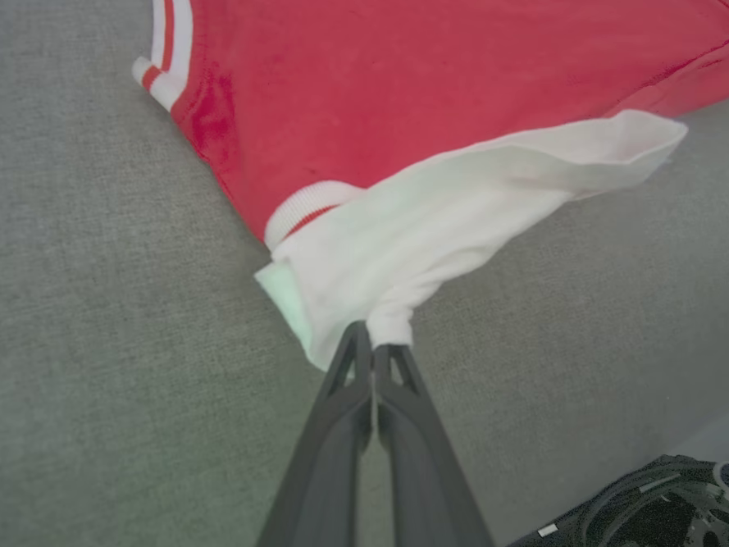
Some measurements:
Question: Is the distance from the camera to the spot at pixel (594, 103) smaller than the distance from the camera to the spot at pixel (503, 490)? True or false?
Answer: false

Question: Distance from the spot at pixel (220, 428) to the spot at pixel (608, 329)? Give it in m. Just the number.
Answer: 0.169

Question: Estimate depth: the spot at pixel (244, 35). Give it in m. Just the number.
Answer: 0.161

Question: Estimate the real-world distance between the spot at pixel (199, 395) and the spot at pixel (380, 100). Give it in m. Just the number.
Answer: 0.136

